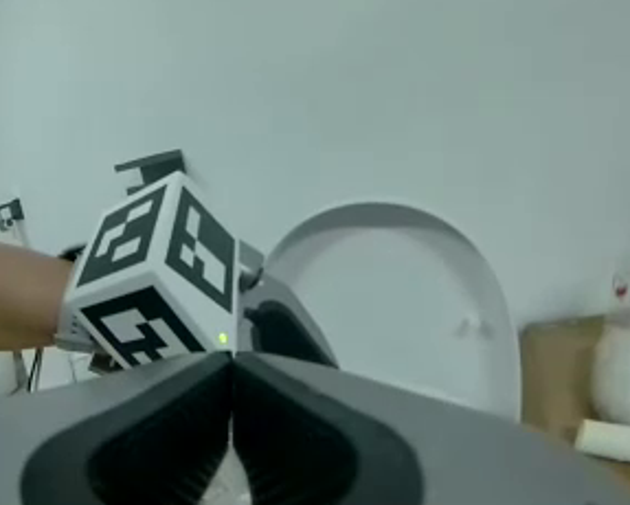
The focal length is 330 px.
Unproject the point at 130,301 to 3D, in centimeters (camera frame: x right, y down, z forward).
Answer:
(-7.6, 2.4, 12.7)

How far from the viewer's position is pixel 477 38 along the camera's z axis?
18.85 inches

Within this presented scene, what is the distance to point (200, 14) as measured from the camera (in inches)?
23.10

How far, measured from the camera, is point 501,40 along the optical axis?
46.9 centimetres

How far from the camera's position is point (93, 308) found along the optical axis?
13.1 cm

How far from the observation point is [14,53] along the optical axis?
2.707 ft

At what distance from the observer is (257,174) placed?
0.711 metres

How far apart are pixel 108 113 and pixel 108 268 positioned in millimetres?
917

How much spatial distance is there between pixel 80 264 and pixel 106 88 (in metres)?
0.902

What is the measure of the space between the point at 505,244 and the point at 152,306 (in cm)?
63.9

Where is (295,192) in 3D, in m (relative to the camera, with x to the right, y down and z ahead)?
(-0.040, -0.128, 0.700)

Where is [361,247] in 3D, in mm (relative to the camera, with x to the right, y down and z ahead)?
(61, -7, 448)

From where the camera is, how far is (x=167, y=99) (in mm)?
704

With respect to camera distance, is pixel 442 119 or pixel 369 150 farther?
pixel 369 150

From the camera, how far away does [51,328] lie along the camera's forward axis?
6.24 inches

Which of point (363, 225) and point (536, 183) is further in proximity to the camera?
point (536, 183)

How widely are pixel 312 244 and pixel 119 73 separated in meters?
0.755

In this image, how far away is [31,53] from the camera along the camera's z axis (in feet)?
2.603

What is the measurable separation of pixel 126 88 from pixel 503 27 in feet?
2.925

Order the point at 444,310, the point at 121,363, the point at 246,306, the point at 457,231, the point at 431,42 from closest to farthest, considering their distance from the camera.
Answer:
1. the point at 121,363
2. the point at 246,306
3. the point at 457,231
4. the point at 444,310
5. the point at 431,42

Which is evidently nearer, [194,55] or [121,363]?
[121,363]

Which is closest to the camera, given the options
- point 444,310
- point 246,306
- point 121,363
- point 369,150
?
point 121,363

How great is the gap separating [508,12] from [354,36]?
274 millimetres
